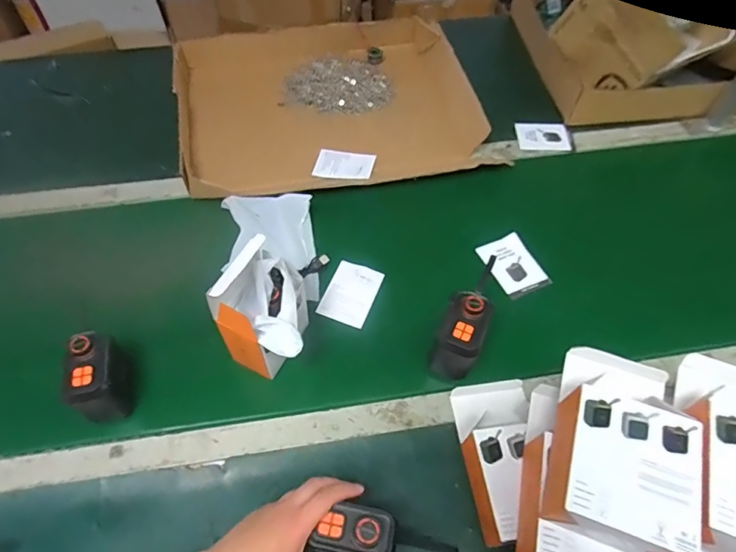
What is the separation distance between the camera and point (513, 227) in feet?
2.598

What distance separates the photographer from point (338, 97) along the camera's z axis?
2.926ft

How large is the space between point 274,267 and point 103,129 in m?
0.582

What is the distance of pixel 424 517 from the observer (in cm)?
53.0

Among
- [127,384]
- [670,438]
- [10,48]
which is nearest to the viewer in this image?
[670,438]

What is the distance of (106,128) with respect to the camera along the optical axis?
2.919 feet

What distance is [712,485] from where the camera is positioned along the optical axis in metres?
0.388

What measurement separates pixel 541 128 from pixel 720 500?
0.673 meters

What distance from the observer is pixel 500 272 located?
716 millimetres

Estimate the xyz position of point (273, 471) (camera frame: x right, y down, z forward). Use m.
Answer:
(-0.110, 0.227, 0.542)

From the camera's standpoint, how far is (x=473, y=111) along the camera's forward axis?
83.6 cm

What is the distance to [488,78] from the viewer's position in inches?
44.08

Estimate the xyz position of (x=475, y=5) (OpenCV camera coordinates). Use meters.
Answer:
(0.345, -0.868, 1.577)

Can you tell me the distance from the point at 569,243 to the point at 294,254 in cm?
47.7

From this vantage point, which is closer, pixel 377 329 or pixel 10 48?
pixel 377 329

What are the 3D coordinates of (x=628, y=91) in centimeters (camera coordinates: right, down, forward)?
(45.7, -32.4, 87.0)

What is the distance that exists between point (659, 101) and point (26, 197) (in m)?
1.088

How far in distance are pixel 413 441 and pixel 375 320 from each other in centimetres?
17.8

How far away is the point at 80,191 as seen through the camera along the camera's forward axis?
0.757 m

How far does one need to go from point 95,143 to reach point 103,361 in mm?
544

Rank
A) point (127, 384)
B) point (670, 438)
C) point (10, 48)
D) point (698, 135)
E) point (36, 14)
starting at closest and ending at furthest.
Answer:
1. point (670, 438)
2. point (127, 384)
3. point (698, 135)
4. point (10, 48)
5. point (36, 14)

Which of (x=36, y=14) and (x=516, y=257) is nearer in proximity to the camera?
(x=516, y=257)

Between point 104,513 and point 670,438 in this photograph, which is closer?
point 670,438
